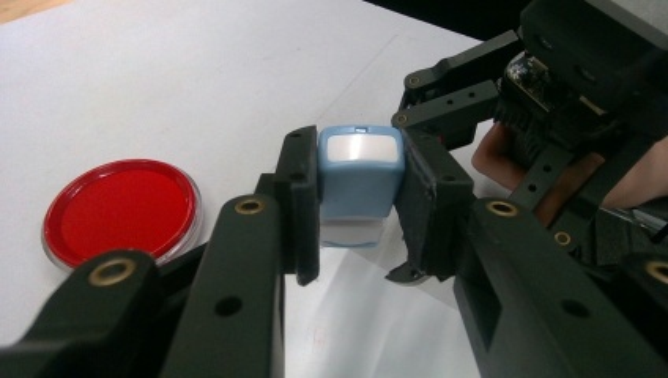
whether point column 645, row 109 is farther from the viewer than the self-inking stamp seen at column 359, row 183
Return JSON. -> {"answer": true}
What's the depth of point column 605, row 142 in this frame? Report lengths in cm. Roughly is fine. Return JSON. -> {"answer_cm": 14}
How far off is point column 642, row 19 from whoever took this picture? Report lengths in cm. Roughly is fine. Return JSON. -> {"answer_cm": 11}
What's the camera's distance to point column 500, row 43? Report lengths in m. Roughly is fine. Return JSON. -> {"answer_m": 0.16}
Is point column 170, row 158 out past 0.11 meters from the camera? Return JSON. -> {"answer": true}
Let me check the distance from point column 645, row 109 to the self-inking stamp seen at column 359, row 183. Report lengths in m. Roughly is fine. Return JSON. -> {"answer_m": 0.12}
